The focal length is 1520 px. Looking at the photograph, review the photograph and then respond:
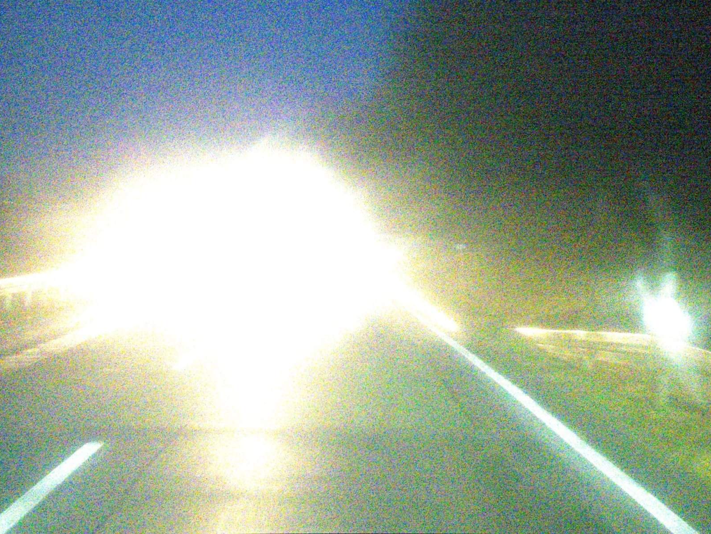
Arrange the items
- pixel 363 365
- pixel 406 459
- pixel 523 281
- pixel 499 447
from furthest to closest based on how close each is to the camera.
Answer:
pixel 523 281 → pixel 363 365 → pixel 499 447 → pixel 406 459

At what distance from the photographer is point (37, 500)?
8.62 metres

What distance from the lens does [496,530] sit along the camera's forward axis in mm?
8075

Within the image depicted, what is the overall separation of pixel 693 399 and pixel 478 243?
28925mm

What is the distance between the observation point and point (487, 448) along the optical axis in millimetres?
10961

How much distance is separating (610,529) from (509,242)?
32.7 m

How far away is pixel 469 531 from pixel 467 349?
13.3 m

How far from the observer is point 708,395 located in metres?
14.1

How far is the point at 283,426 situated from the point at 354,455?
70.2 inches

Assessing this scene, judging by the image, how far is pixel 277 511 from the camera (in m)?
8.47

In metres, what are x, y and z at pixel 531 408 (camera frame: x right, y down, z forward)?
(1.59, 1.27, 13.77)

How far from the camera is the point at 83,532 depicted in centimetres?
771

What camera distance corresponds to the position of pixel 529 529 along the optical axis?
8.08m

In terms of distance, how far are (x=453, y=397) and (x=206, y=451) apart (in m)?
4.13

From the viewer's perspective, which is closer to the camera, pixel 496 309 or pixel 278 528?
pixel 278 528

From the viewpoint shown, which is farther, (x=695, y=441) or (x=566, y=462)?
(x=695, y=441)

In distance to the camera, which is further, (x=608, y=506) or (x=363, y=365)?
(x=363, y=365)

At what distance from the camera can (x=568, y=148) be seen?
42.3 m

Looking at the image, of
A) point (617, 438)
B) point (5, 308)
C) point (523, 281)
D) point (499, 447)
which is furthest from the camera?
point (523, 281)

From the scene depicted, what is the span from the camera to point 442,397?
1431 centimetres

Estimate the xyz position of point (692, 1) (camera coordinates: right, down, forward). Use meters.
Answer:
(5.84, -4.58, 26.39)

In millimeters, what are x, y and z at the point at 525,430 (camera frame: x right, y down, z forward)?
(1358, 1298, 12162)

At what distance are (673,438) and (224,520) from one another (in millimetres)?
4474
